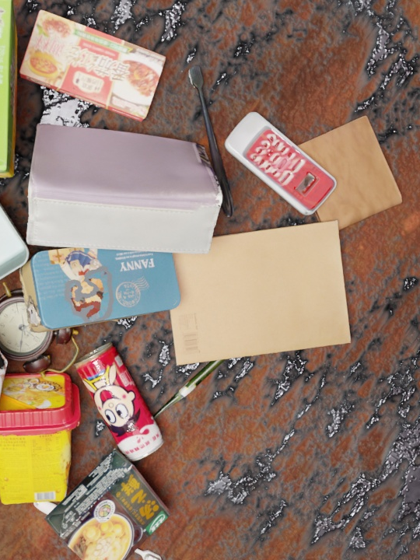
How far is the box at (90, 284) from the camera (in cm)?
80.1
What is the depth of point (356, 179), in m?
0.844
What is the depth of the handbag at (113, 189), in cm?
78.0
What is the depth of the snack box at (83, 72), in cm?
81.4
